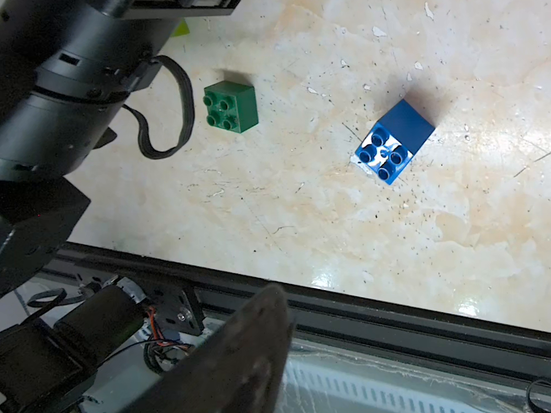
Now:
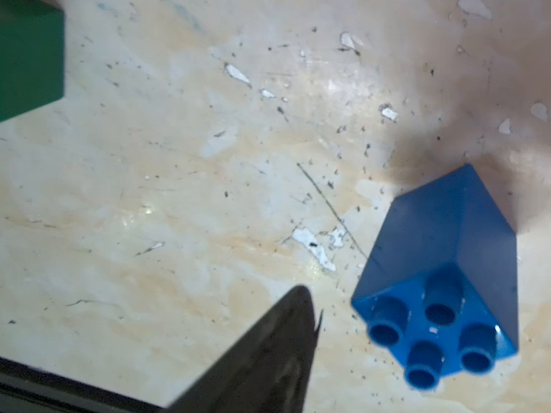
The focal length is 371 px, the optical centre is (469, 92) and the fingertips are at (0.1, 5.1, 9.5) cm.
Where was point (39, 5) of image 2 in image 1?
[247, 86]
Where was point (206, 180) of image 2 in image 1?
[312, 144]
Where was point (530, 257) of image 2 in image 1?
[445, 138]
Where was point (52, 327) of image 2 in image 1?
[270, 249]
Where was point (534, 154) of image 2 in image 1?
[424, 85]
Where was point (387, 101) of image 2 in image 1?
[364, 82]
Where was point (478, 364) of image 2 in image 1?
[397, 160]
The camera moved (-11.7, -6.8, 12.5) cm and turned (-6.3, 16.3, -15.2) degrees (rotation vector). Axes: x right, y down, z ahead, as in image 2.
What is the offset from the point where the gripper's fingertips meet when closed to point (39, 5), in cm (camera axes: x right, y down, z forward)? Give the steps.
Match in image 1: (247, 86)
Lens distortion: small, but non-square pixels can throw off triangulation
Depth: about 11.3 cm
Right of the camera: about -13.2 cm
Down from the camera: about -2.4 cm
From the fingertips = (right, down, depth) - fingertips = (-13.2, -2.4, 11.3) - (0.1, 5.1, 9.5) = (-13.3, -7.5, 1.8) cm
Between the fingers? no
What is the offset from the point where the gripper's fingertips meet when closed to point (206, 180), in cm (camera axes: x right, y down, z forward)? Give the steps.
Match in image 1: (312, 144)
Lens distortion: small
Corrected for the turn = (312, 144) rotated by (6.3, -16.3, 15.2) degrees = (163, 42)
Parallax in y = 42 - 180 = -138 px
Pixels from centre = 42 - 92 = -50 px
Depth = (focal length * move down - pixels from centre * move ahead) / parallax = (371 * (-6.8) - (-50) * 12.5) / (-138) = (-2522.8 - (-625)) / (-138) = -1897.8 / (-138) = 13.8 cm
Right of the camera: about -9.8 cm
Down from the camera: about 3.1 cm
From the fingertips = (right, down, depth) - fingertips = (-9.8, 3.1, 13.8) - (0.1, 5.1, 9.5) = (-9.9, -2.0, 4.3) cm
Between the fingers? no
